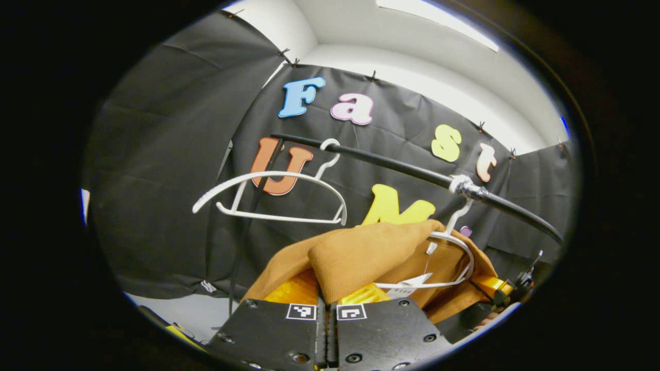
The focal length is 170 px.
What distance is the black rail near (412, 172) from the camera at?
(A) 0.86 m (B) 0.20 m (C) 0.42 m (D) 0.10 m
B
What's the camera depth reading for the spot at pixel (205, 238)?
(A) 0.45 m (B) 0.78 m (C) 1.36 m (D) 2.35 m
B
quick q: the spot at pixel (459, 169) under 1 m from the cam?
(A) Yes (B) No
A
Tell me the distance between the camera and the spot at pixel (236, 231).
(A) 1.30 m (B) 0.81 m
B
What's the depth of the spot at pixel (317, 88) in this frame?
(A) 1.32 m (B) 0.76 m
B
